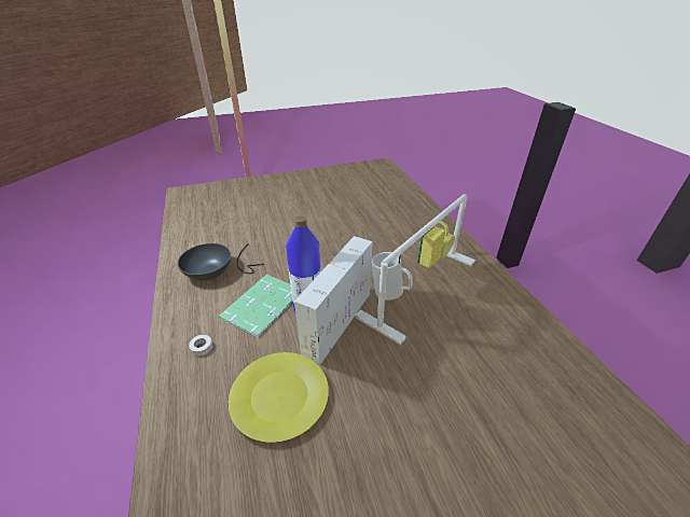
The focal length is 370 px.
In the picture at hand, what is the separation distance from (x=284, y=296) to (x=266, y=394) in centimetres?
32.9

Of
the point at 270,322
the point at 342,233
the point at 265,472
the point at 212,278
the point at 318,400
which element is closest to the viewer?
the point at 265,472

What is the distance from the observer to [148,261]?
2.439 m

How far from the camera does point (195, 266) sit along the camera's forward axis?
125.4 centimetres

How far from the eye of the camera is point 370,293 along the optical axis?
116.1cm

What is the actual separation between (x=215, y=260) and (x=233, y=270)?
3.35 inches

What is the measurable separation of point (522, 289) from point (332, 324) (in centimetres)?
63.9

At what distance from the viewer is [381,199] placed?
163.2 cm

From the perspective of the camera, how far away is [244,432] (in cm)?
79.9

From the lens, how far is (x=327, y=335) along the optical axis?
36.81 inches

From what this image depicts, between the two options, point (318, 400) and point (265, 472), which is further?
point (318, 400)

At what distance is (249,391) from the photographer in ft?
2.908

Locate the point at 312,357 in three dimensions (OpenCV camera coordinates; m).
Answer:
(-0.084, 0.252, 0.947)

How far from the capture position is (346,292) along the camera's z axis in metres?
0.968

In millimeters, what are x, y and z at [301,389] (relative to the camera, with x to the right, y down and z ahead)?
(-105, 315, 893)

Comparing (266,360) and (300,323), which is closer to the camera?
(300,323)

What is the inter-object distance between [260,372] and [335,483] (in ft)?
1.036
